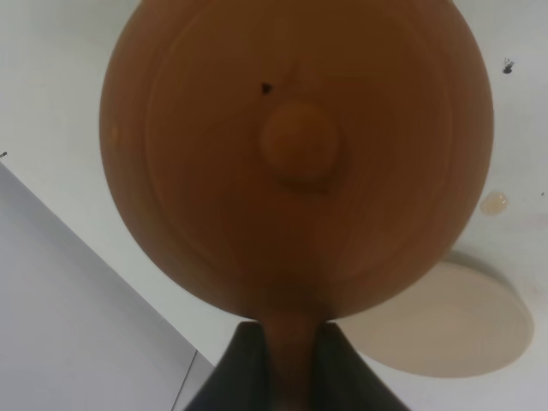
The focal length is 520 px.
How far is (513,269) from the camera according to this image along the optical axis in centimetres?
24.1

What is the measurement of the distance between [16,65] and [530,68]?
212 millimetres

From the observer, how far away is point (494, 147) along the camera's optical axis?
0.671ft

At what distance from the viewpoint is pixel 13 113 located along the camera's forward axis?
254 millimetres

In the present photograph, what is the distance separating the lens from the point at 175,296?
0.318 m

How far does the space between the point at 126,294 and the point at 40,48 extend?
0.155 m

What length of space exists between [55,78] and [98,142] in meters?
0.036

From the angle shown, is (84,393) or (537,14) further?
(84,393)

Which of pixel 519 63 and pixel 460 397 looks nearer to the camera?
pixel 519 63

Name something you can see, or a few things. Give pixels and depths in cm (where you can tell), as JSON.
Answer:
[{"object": "brown teapot", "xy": [295, 154]}, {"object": "cream plate", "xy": [449, 329], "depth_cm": 26.8}]

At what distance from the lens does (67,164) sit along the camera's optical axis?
0.269m

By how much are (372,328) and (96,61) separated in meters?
0.191

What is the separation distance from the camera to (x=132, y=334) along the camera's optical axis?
32.9cm

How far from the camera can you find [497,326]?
259 millimetres

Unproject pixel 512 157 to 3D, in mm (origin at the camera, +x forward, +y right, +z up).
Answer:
(206, 94, 18)

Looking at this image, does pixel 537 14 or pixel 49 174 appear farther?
pixel 49 174

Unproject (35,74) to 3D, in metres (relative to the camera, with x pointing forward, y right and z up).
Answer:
(0.238, -0.107, 0.059)

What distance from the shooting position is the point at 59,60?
23.2 cm
